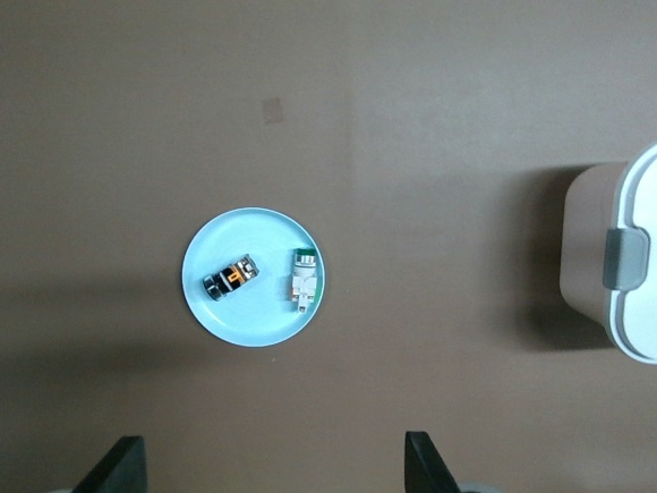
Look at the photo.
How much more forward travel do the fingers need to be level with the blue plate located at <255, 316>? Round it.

0.43 m

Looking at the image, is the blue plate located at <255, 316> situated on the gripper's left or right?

Left

